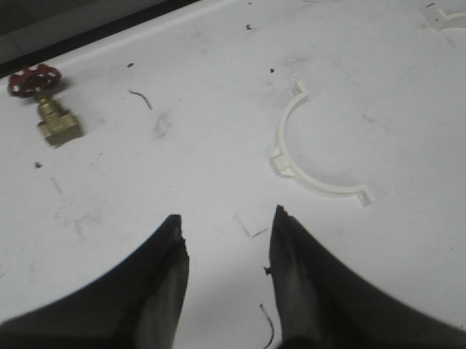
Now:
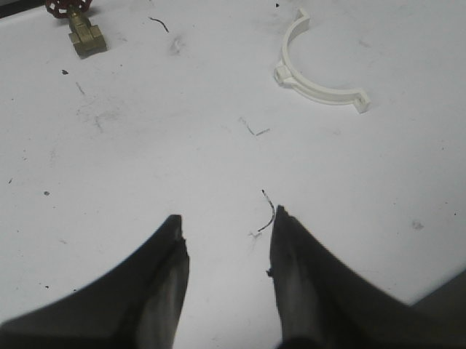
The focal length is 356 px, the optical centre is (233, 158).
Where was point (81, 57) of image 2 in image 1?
[54, 146]
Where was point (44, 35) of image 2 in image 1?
[11, 118]
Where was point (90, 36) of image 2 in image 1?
[63, 127]
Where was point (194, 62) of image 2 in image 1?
[181, 146]
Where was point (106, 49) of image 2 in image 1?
[82, 134]
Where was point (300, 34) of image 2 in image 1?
[298, 107]
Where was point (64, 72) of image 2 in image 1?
[37, 165]
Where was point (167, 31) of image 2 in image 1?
[150, 108]
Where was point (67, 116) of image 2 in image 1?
[42, 223]
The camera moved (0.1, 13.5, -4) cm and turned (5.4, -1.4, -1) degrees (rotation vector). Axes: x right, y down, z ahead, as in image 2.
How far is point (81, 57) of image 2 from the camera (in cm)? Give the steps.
Same point in image 1: (54, 146)
Lens distortion: small
Without the rotation = (54, 146) rotated by (-5.4, 1.4, 1) degrees = (65, 177)
Shift in y = 177 − 57 = 120 px
Pixels from centre = 177 − 158 = 19 px
Depth = (focal length × move down − pixels from centre × move ahead) / shift = (356 × 13.5 − 19 × (-4)) / 120 = (4806 − (-76)) / 120 = 4882 / 120 = 40.7 cm
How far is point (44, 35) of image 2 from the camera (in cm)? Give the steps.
Same point in image 1: (11, 118)
Lens distortion: small
Without the rotation = (11, 118) rotated by (-5.4, 1.4, 1) degrees = (25, 148)
Shift in y = 148 − 35 = 113 px
Pixels from centre = 148 − 158 = -10 px
Depth = (focal length × move down − pixels from centre × move ahead) / shift = (356 × 13.5 − (-10) × (-4)) / 113 = (4806 − 40) / 113 = 4766 / 113 = 42.2 cm
